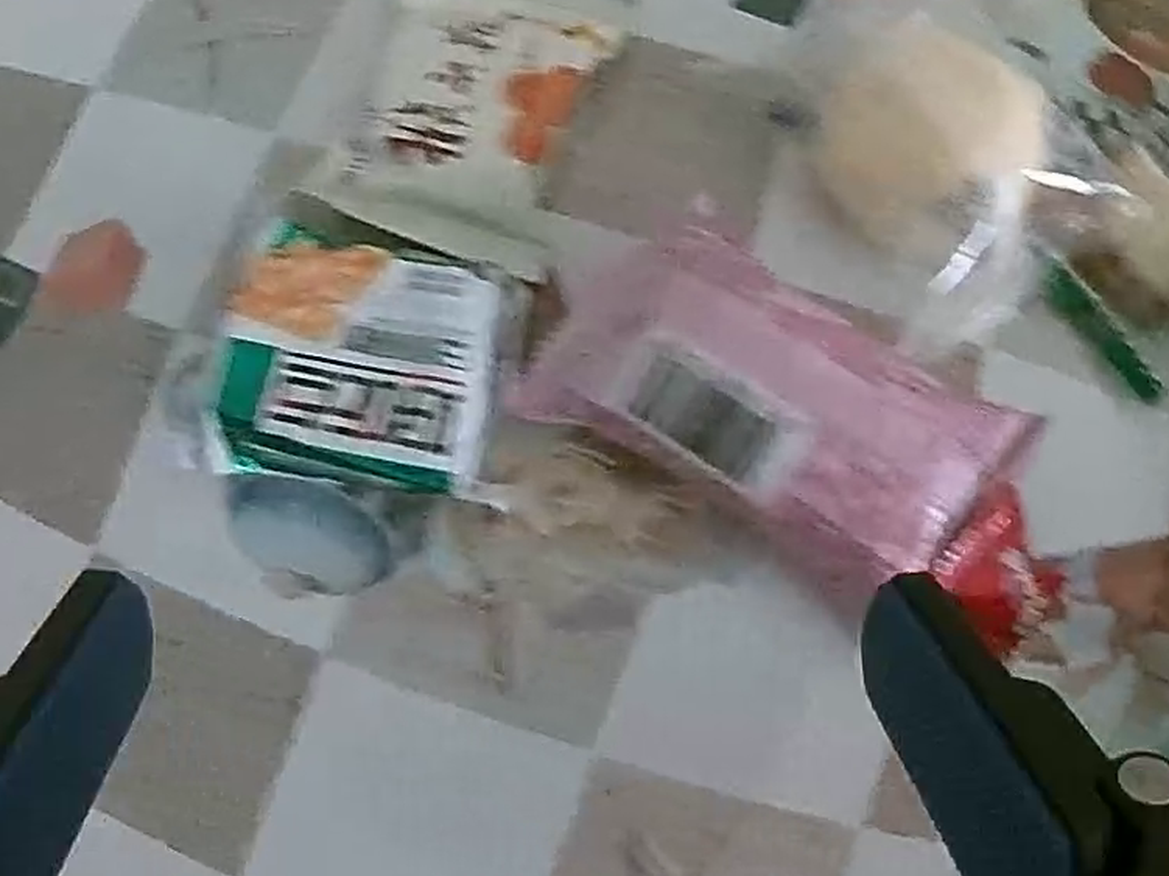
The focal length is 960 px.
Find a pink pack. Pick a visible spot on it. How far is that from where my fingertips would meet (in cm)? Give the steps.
Where the fingertips would meet: at (498, 571), depth ≈ 13.1 cm
Pink pack: at (690, 357), depth ≈ 19.3 cm
Forward = object depth − fingertip depth = 19.3 − 13.1 = 6.2 cm
Right of the fingertips ≈ 3.9 cm
Down from the fingertips ≈ -2.8 cm
Total distance = √(forward² + right² + down²) = √(6.2² + 3.9² + (-2.8)²) = 7.8 cm
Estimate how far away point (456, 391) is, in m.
0.203
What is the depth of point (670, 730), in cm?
19.9
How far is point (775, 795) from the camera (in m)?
0.192
